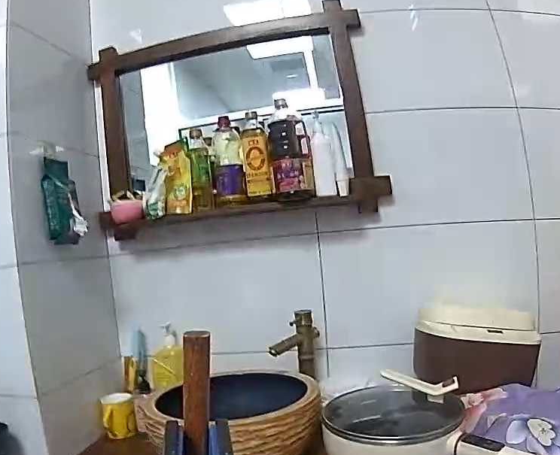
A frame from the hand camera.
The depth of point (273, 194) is 111.3 cm.
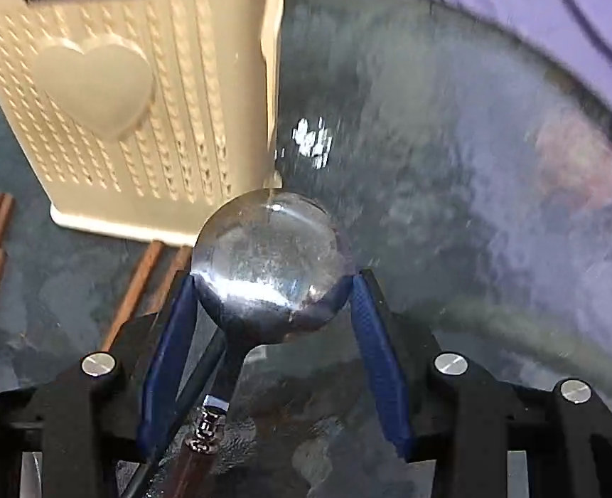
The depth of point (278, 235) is 11.7 cm.
